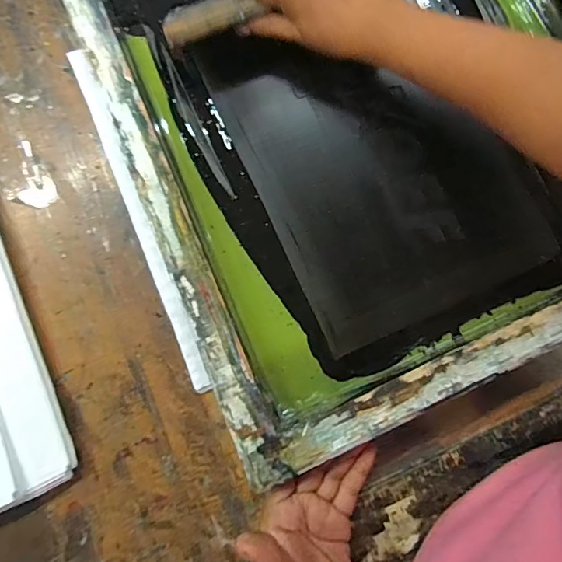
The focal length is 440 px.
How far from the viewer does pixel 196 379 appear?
16.99 inches

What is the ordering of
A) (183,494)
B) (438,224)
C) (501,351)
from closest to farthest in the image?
(501,351) < (438,224) < (183,494)

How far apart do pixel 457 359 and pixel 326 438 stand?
0.121 m

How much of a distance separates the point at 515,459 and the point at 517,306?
0.143 metres

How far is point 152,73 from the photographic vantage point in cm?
42.7

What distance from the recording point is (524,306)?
39.0 centimetres

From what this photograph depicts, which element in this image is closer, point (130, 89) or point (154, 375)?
point (130, 89)

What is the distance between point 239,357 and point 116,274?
0.157m

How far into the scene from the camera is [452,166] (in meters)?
0.399

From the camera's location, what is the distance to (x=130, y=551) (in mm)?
450

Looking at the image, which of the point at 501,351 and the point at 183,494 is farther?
the point at 183,494

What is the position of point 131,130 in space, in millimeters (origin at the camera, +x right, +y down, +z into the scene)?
(-132, -137, 391)

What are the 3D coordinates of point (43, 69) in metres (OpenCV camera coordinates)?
(-0.245, -0.221, 0.451)

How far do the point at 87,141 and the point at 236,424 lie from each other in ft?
0.997

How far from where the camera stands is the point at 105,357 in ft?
1.475

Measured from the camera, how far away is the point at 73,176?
450 mm

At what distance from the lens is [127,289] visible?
0.450 meters

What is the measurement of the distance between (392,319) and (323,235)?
0.099m

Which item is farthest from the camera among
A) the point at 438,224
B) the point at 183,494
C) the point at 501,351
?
the point at 183,494

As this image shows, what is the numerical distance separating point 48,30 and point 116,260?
0.253 m

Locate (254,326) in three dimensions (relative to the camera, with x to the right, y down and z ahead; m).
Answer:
(-0.022, 0.036, 0.418)

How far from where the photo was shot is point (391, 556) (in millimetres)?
431

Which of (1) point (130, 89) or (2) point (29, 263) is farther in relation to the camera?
(2) point (29, 263)
